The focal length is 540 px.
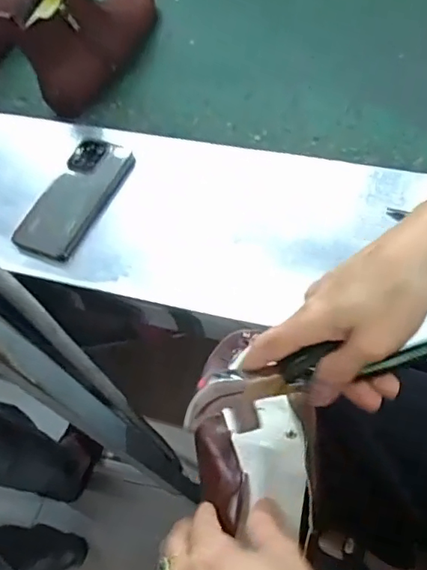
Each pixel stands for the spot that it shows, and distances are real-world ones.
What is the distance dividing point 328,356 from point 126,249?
38.8 centimetres

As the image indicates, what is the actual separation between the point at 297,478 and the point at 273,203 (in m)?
0.376

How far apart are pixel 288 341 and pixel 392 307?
0.068m

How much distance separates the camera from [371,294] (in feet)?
0.943

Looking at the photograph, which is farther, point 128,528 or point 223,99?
point 128,528

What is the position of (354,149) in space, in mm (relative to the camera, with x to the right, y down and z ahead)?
(185, -170, 706)

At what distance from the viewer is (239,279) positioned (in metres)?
0.611

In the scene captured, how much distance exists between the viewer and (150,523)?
1313mm

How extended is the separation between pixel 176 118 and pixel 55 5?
18.9 centimetres

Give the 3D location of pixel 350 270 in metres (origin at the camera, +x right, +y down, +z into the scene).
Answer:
(0.079, -0.007, 0.303)

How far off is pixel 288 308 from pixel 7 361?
10.52 inches

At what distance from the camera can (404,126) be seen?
0.706 meters

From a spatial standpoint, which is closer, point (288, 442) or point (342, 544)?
point (288, 442)

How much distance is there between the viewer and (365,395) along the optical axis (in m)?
0.348

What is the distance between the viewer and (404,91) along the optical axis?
2.406 feet

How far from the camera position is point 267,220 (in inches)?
25.42

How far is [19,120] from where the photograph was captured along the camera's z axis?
820 mm

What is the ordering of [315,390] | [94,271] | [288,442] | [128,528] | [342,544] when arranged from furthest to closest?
[128,528], [342,544], [94,271], [288,442], [315,390]

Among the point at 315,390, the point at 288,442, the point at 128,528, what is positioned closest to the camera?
the point at 315,390

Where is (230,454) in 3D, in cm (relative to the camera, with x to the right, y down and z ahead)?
(1.3, 12.0, 37.1)

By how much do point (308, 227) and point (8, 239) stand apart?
361mm

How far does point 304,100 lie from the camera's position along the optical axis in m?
0.778

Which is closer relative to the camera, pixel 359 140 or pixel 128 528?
pixel 359 140
